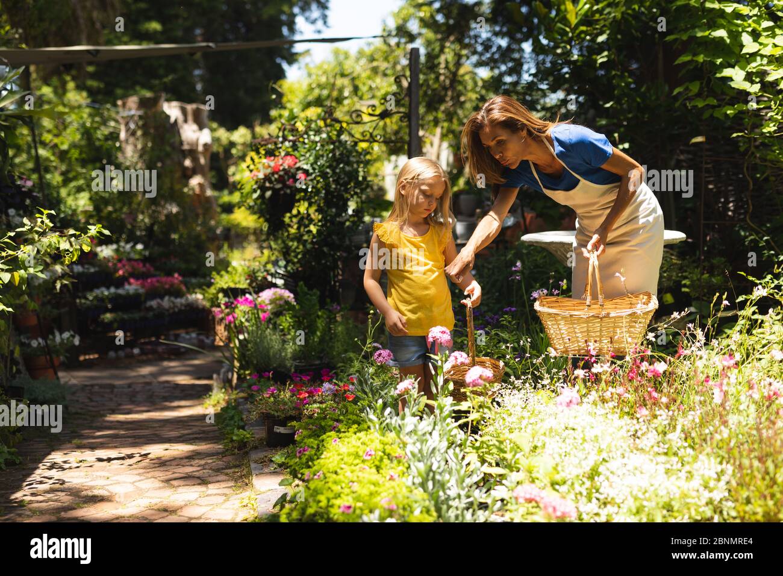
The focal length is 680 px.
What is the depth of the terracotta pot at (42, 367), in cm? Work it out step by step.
Edge pixels: (24, 363), (60, 363)
True size ≈ 31.6 cm
Size in the image = 60 - 24 = 36 px
Distance = focal length × true size / size in the image = 680 × 31.6 / 36 = 596.9 cm
